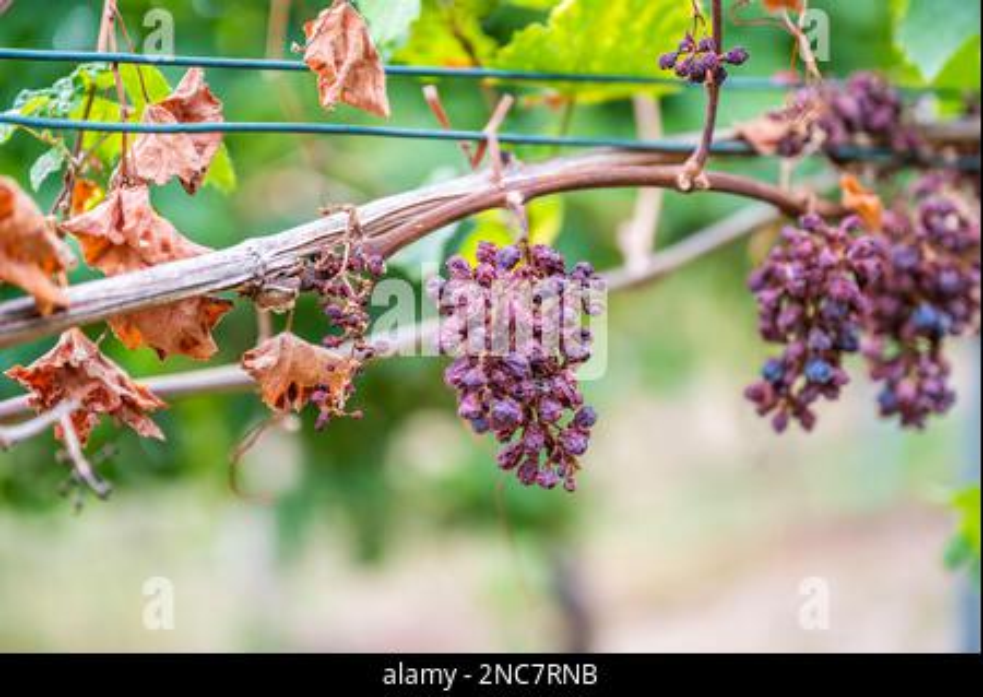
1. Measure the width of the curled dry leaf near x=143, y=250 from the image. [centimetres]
6.3 centimetres
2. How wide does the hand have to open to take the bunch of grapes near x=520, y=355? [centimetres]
7.8 centimetres
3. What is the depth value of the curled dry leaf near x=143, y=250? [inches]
43.5 inches
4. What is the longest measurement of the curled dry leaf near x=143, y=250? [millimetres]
101 millimetres
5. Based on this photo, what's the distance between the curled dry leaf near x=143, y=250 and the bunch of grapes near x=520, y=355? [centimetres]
21.6 centimetres
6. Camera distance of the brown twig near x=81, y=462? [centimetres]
101.7 centimetres
